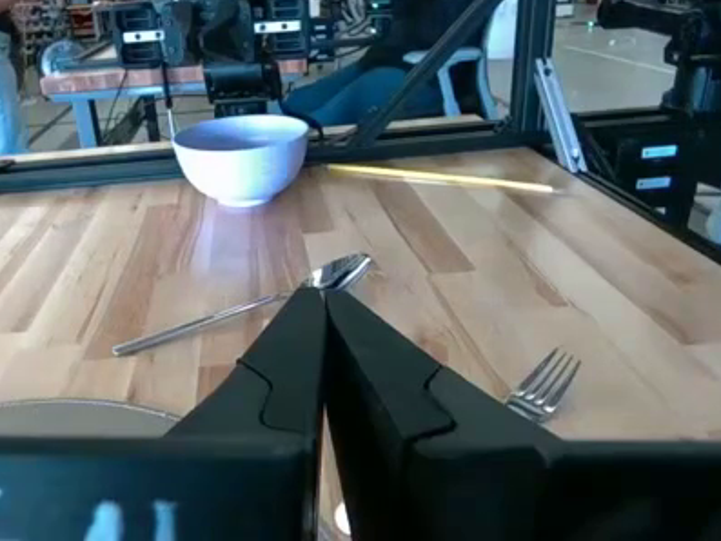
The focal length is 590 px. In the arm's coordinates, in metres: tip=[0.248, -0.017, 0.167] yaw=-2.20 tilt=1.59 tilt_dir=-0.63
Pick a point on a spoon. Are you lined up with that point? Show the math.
Spoon: pixel (247, 309)
Where the gripper would land if lowered vertically: below the image
Offset right in the image ≈ -0.045 m
Offset up in the image ≈ 0.303 m
Image right, in the arm's axes = (cos(yaw), sin(yaw)) = (cos(-2.20), sin(-2.20)) = (-0.589, -0.808)
Image up, in the arm's axes = (-sin(yaw), cos(yaw)) = (0.808, -0.589)
Move = offset right × image right + offset up × image up = -0.045 × (-0.589, -0.808) + 0.303 × (0.808, -0.589) = (0.271, -0.142) m
Goal = tip + move = (0.248, -0.017) + (0.271, -0.142) = (0.519, -0.159) m
Length of the move = √(0.271² + (-0.142)²) = 0.306 m
Lined up (within 0.02 m)? 0.306 ≥ 0.02, so no
